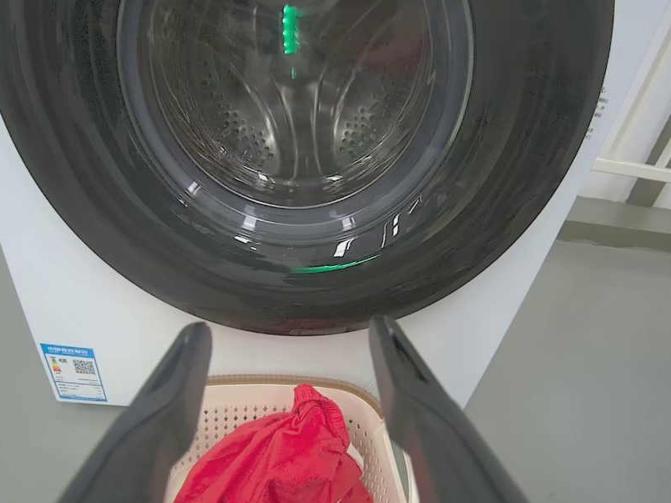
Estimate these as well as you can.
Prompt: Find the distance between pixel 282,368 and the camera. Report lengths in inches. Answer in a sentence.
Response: Pixel 282,368 appears at a camera distance of 19.5 inches.

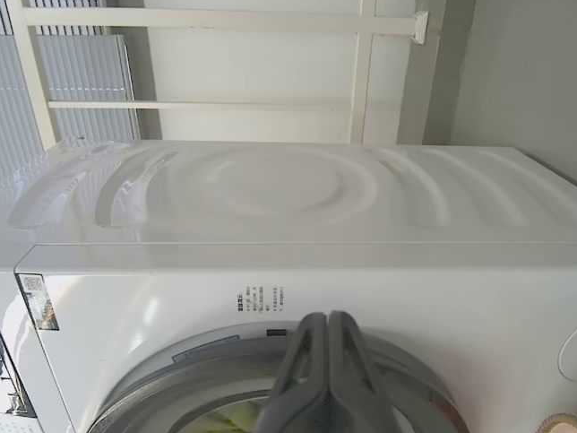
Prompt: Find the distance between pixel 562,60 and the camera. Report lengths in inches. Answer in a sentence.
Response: Pixel 562,60 appears at a camera distance of 24.9 inches.

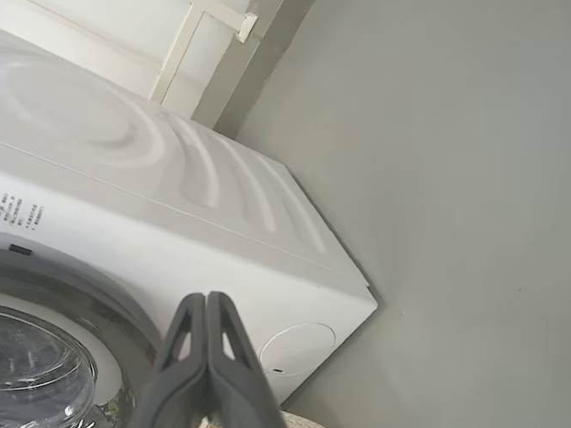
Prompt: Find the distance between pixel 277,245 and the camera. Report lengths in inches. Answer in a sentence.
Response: Pixel 277,245 appears at a camera distance of 19.8 inches.

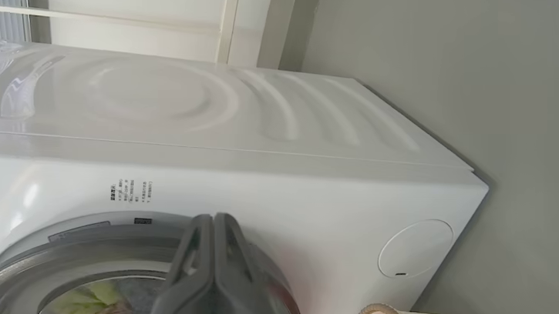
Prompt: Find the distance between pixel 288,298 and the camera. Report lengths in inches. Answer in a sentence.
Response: Pixel 288,298 appears at a camera distance of 18.5 inches.

